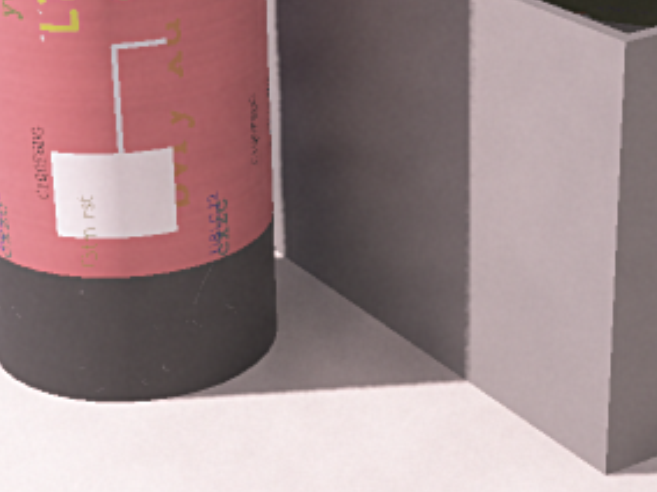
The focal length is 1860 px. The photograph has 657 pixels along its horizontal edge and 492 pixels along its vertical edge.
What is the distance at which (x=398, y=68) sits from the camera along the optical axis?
53.3 cm

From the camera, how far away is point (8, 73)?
0.500 metres

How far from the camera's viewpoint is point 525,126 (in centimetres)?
48.7

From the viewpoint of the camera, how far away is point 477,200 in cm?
51.5

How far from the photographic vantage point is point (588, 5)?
624 mm

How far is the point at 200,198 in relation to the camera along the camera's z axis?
0.516m

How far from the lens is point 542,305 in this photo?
0.500 metres

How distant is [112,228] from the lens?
51.0cm
